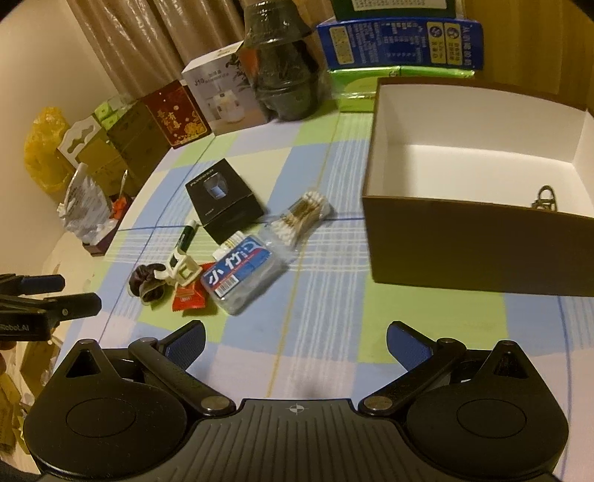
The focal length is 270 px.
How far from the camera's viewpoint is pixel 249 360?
26.1 centimetres

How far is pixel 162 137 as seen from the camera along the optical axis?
127.7 centimetres

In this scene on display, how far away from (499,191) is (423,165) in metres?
0.114

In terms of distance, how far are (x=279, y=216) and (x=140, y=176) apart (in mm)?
1055

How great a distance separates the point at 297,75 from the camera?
1.401 feet

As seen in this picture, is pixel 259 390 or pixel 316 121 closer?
pixel 259 390

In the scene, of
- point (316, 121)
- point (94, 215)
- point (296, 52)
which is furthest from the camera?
point (94, 215)

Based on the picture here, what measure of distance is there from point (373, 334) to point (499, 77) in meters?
0.695

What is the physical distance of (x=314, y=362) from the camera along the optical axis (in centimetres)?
24.3

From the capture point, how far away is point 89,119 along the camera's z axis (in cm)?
109.9

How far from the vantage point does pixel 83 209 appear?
0.933 m

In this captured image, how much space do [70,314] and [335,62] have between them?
1.676 ft

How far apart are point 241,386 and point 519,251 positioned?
0.276 metres

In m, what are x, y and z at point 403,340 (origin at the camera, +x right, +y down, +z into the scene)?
(0.046, 0.036, 0.110)

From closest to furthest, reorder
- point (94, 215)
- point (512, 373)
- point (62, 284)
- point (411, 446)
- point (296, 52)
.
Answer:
point (411, 446)
point (512, 373)
point (62, 284)
point (296, 52)
point (94, 215)

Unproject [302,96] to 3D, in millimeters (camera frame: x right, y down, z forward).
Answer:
(12, -302, 462)

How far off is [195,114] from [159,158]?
0.872m

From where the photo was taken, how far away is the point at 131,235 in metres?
0.461

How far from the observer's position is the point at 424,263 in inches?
8.71

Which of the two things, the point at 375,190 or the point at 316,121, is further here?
the point at 316,121

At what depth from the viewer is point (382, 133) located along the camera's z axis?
300mm

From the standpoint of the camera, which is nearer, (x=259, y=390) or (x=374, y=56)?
(x=259, y=390)

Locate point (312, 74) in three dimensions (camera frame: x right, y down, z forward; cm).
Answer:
(3.1, -33.9, 43.6)
